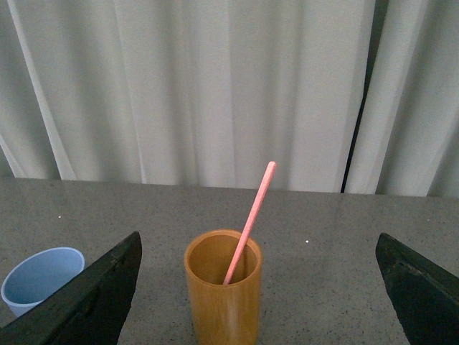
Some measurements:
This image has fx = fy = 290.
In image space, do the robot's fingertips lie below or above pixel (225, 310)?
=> above
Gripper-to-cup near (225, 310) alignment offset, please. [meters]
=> left 0.012 m, then down 0.182 m
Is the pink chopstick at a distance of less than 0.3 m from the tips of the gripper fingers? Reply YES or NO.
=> YES
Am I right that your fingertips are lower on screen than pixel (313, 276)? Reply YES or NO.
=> NO
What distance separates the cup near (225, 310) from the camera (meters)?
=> 0.277 m
